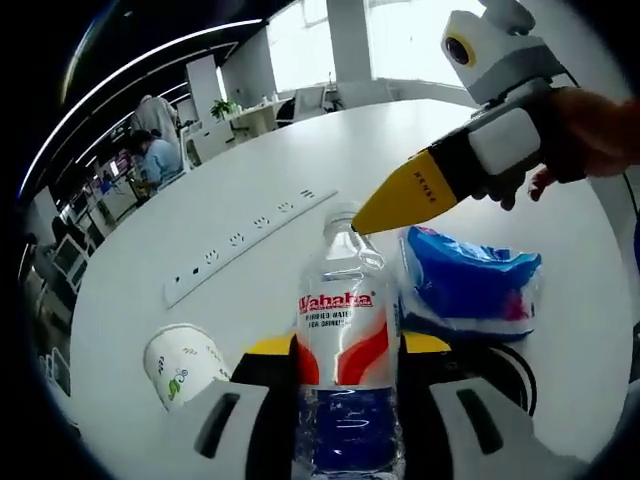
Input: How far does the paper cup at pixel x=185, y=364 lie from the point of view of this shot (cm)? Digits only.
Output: 8.4
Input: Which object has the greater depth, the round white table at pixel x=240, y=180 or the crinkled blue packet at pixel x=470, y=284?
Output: round white table
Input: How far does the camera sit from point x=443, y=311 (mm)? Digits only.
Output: 132
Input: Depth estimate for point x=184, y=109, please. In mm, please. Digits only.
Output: 3174
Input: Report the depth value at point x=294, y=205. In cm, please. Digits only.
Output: 30.1
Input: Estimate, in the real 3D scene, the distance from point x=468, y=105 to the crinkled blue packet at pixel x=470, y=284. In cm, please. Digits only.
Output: 217.7
